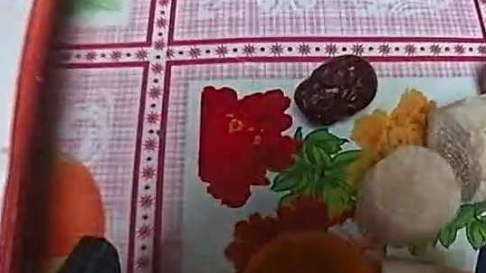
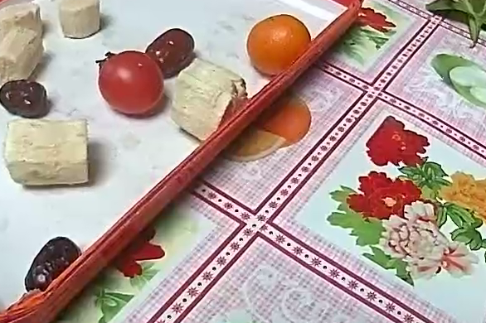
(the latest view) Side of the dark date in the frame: left.
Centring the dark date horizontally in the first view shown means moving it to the left.
